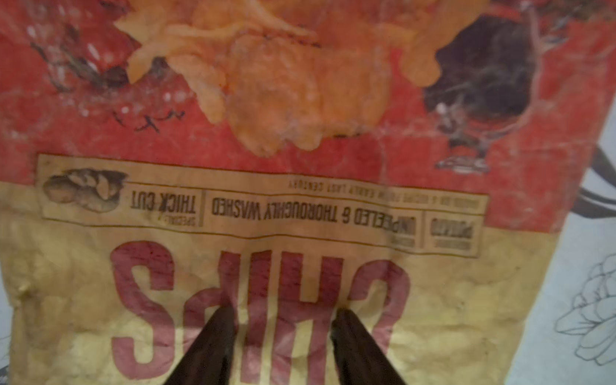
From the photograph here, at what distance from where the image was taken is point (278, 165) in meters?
0.079

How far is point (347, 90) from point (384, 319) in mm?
74

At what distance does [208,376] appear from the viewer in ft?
0.201

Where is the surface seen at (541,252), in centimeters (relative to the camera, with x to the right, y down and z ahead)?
(8.1, 1.9, 9.6)

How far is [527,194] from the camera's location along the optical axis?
0.293 ft

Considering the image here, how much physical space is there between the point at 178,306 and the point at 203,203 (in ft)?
0.116

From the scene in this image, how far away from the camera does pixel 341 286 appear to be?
0.087m

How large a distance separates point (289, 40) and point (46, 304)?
4.55 inches

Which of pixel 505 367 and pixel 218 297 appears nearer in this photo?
pixel 218 297

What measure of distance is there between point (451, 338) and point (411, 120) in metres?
0.075

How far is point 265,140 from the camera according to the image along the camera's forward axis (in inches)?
3.04

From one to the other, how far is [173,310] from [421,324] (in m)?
0.088

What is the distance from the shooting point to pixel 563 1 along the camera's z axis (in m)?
0.076

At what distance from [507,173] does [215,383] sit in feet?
0.343

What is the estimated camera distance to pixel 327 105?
78mm

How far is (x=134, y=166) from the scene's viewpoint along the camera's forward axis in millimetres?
75

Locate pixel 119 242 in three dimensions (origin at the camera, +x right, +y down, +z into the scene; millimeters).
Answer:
(-62, 15, 77)

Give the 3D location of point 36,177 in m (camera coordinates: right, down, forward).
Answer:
(-0.088, -0.005, 0.072)

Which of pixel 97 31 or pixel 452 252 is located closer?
pixel 97 31

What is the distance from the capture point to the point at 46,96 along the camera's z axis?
2.71 inches
